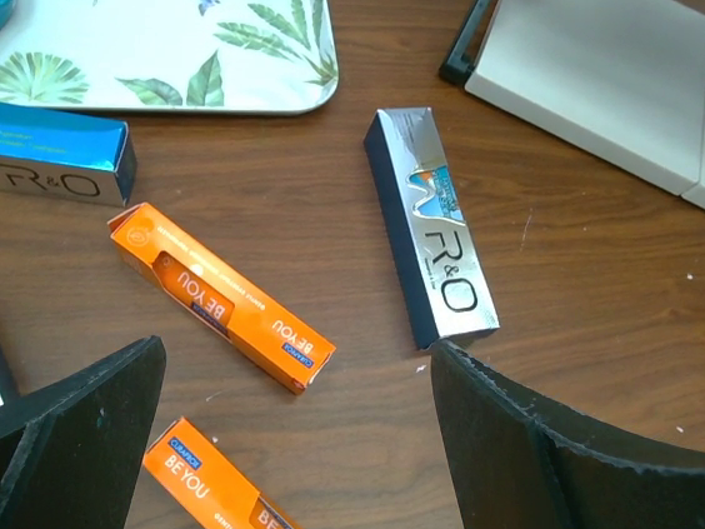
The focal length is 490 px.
(1) What's the z-distance of the silver box seen at (446, 293) from the camera? I need it in inches. Digits only.
Solution: 13.2
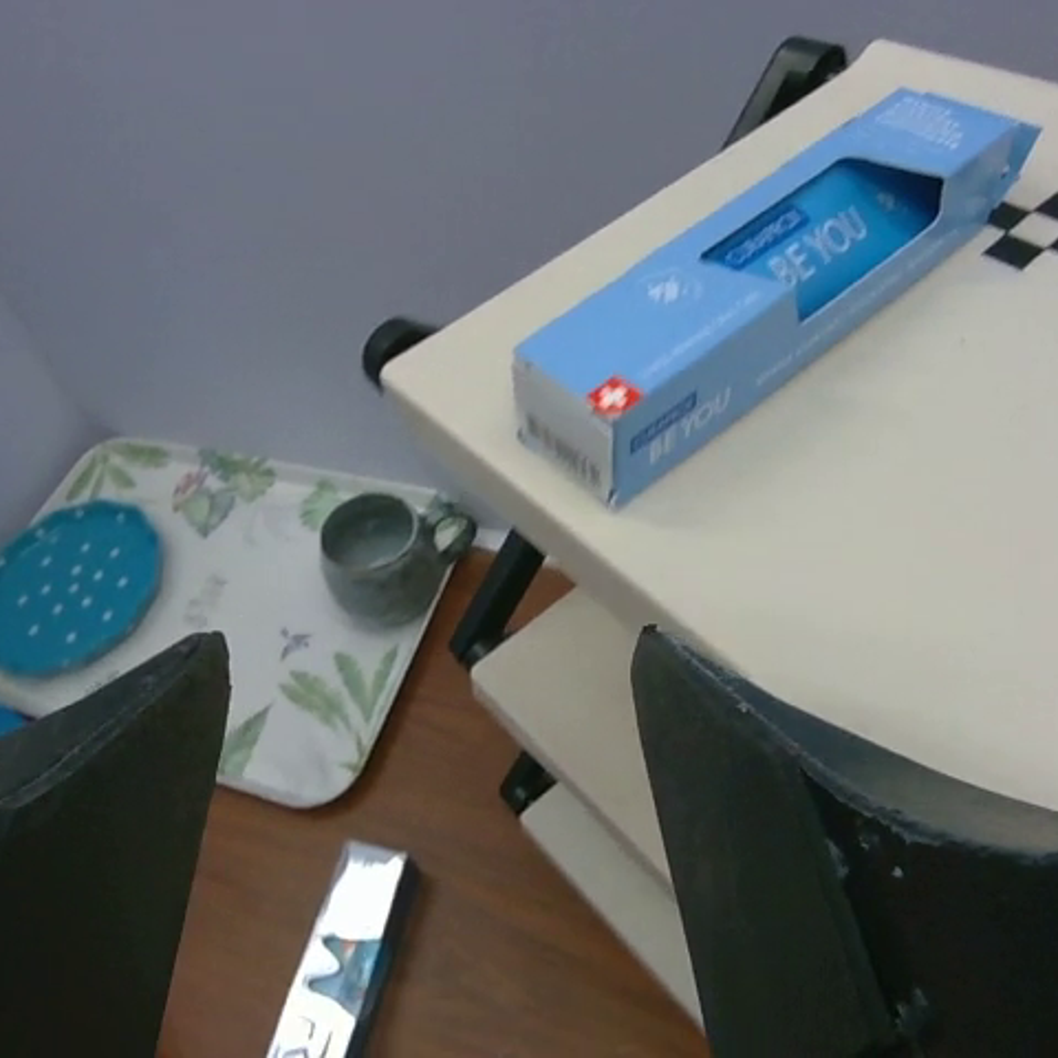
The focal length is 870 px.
(2) What's the z-distance of the blue box seen at (631, 380) from the camera? I need it in inches. Digits only.
Solution: 7.8
